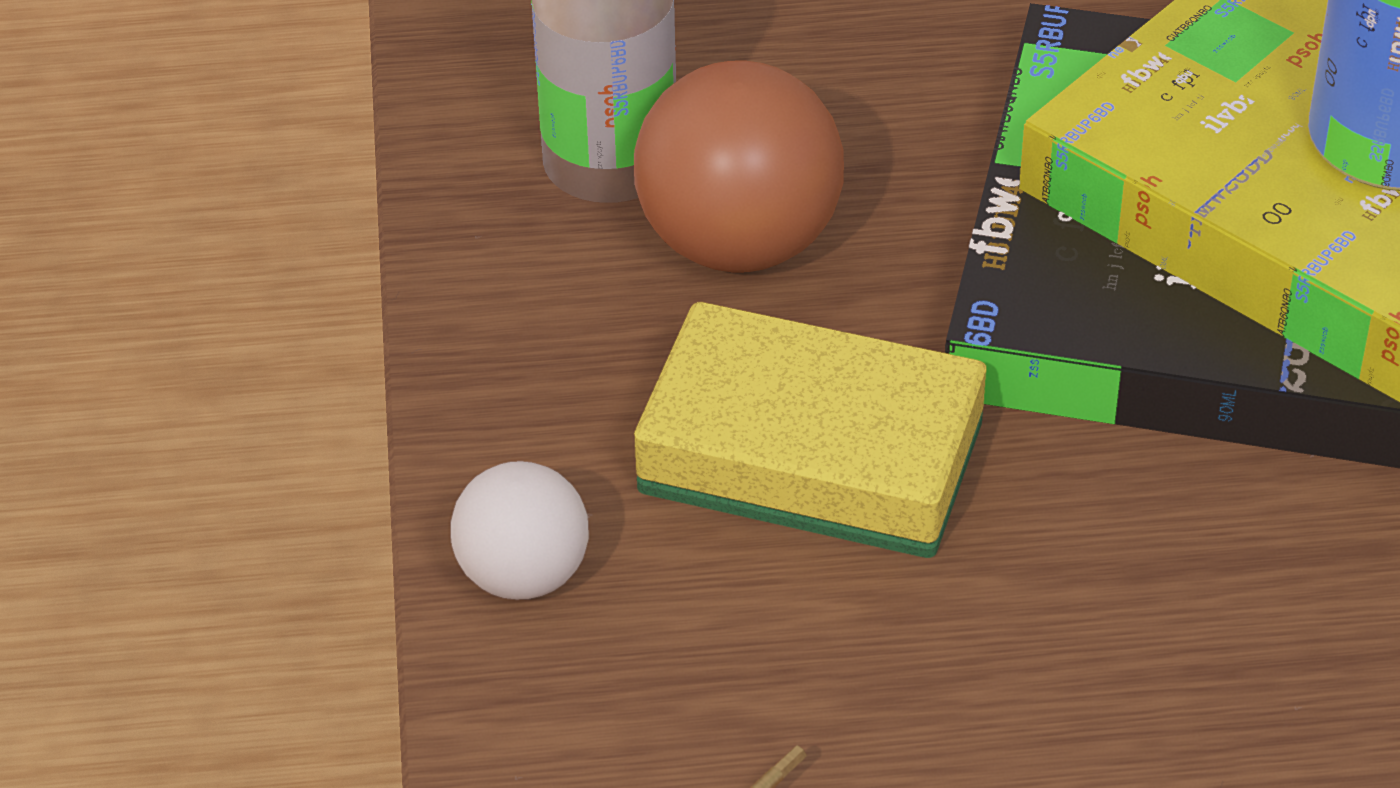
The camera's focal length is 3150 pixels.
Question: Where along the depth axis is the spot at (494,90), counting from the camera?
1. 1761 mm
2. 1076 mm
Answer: 2

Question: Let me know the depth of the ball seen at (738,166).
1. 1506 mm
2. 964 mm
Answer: 2

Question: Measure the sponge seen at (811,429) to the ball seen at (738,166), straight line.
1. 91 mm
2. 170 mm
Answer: 1

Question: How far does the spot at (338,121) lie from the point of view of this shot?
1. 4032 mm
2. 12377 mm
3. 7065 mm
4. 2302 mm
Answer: 4

